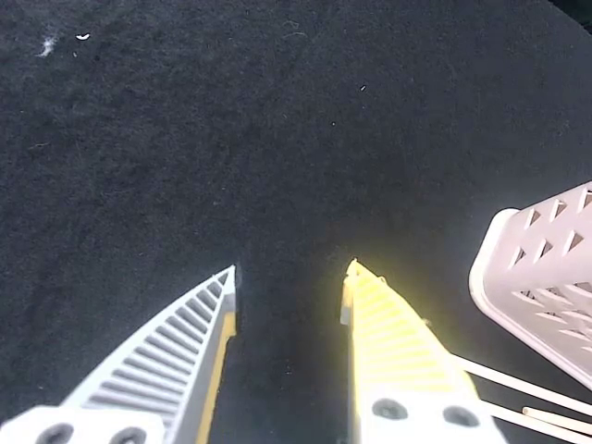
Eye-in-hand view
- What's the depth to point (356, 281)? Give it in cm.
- 12 cm
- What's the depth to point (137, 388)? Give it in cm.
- 8 cm
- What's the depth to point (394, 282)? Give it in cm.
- 22 cm
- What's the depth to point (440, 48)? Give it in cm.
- 27 cm
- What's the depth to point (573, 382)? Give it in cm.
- 23 cm
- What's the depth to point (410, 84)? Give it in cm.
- 26 cm
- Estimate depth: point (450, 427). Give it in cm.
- 7 cm
